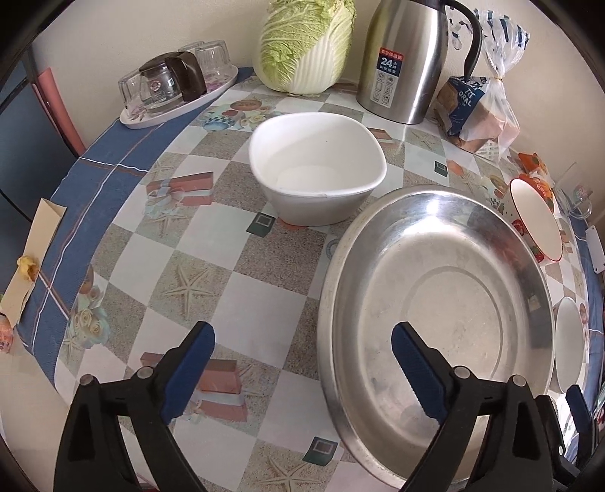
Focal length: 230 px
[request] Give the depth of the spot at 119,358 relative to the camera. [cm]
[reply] I'd say 15 centimeters.
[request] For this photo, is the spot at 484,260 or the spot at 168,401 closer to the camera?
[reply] Looks like the spot at 168,401.
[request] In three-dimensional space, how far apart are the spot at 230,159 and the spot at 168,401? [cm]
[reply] Just about 25 centimeters.
